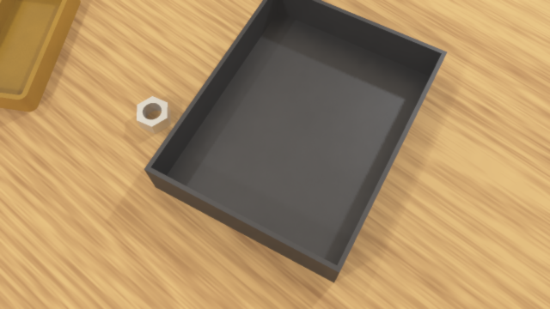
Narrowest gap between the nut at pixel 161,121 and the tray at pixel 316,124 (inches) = 0.6
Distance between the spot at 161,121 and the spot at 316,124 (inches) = 3.8
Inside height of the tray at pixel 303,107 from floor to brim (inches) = 1.0
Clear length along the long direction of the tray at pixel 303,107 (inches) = 5.9
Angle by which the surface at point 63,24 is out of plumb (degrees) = 0
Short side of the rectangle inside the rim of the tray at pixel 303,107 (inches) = 4.6
